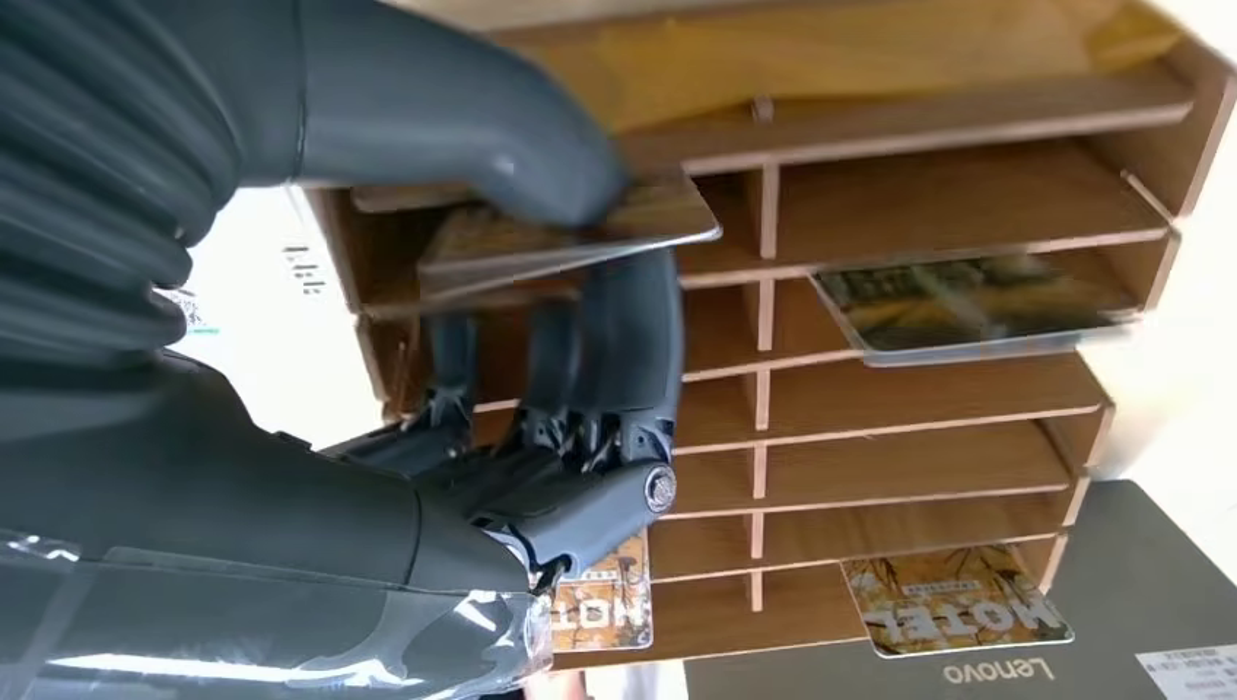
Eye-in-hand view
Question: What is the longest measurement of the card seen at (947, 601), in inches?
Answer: 2.0 in

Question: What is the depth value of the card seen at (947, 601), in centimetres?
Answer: 18.2 cm

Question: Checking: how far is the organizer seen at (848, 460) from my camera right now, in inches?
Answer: 7.7 in

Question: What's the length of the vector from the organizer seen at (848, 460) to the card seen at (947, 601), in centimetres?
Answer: 4.8 cm

